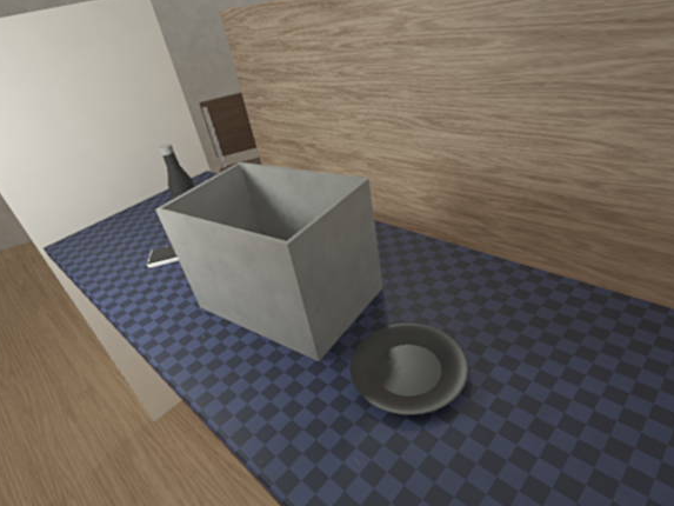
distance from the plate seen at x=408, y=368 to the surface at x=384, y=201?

75.9 centimetres

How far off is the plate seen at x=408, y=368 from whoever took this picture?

61.0 centimetres

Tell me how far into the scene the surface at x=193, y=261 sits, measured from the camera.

72.4 centimetres

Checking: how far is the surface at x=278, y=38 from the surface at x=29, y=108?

70.1 centimetres

